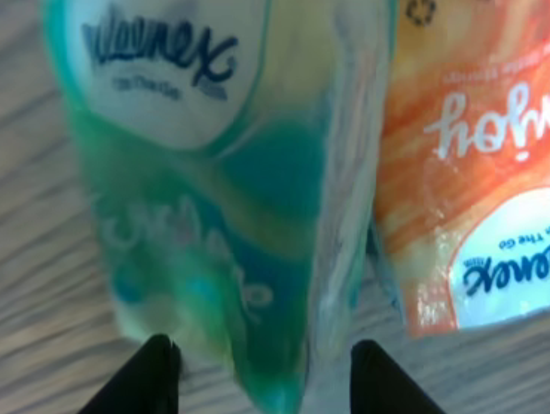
Is the packet at <521, 204> right of the gripper or left of it?
[A] left
[B] right
B
At what distance from the camera does the packet at <521, 204> appear?
[A] 3.8 in
[B] 9.6 in
[C] 6.0 in
[D] 15.3 in
A
